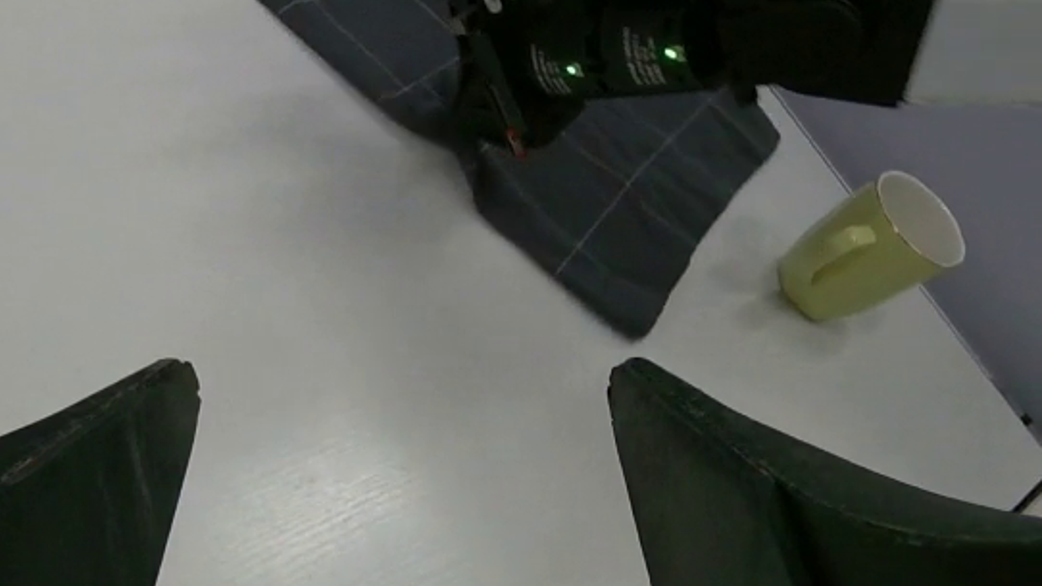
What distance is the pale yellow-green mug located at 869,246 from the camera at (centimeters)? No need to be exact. about 53 cm
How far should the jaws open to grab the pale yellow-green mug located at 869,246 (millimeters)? about 80 mm
